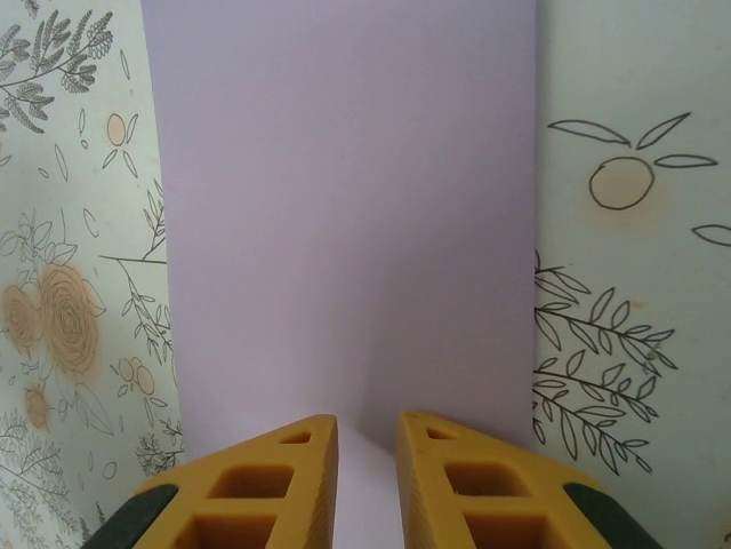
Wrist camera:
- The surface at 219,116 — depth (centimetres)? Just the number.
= 10.9
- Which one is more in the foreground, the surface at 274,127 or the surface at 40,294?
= surface at 274,127
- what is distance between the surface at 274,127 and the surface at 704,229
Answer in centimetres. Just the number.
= 8.2
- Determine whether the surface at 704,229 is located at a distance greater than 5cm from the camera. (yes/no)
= Yes.
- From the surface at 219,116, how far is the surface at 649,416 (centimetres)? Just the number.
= 10.8
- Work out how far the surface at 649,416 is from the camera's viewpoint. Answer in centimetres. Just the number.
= 7.0
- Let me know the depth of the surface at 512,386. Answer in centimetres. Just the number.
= 8.1
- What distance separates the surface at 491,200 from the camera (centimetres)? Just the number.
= 7.7
